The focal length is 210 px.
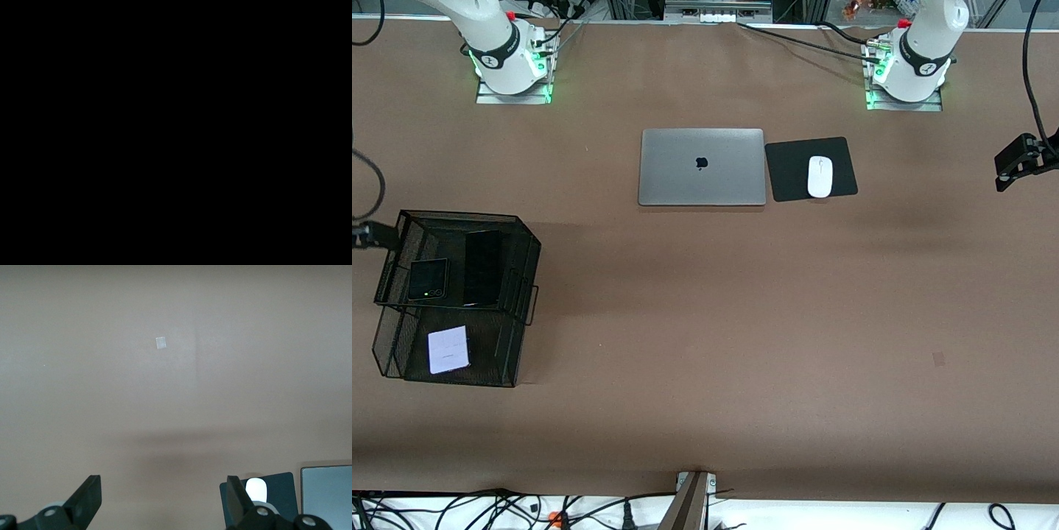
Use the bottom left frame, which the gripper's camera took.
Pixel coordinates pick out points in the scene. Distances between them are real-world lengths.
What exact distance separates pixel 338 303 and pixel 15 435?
94.5 centimetres

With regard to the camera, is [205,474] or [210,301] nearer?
[210,301]

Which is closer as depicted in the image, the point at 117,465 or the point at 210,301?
the point at 210,301

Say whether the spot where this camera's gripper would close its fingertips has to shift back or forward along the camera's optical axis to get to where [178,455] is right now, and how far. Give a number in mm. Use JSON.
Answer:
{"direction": "forward", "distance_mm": 431}

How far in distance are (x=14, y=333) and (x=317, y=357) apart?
2.679 feet

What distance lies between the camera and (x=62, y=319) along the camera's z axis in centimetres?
56.9

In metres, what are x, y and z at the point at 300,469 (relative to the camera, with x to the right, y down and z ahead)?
(0.343, 0.195, 0.590)

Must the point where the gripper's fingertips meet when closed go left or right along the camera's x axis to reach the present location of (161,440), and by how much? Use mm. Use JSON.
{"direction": "left", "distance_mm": 35}

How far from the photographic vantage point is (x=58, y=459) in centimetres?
60.7

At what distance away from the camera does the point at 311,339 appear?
555 mm

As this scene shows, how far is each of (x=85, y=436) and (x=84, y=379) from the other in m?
0.160

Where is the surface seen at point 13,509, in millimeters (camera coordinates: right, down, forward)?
(-482, 323, 625)

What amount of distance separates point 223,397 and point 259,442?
0.519 feet

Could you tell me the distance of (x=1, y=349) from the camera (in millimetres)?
582

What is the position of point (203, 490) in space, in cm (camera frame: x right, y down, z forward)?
(7.4, 25.8, 60.2)

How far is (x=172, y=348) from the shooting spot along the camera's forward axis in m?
0.569

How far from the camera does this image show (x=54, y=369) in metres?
0.583

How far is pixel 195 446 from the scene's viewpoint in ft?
1.942

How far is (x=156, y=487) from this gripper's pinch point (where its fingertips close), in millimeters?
482

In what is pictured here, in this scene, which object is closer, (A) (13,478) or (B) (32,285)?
(B) (32,285)

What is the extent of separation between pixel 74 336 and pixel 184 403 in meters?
0.348

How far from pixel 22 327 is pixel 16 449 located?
1.114 ft

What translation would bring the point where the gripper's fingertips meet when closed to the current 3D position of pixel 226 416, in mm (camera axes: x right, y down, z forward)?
(144, -15, 418)

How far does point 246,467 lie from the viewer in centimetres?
59.3

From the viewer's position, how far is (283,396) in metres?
0.572
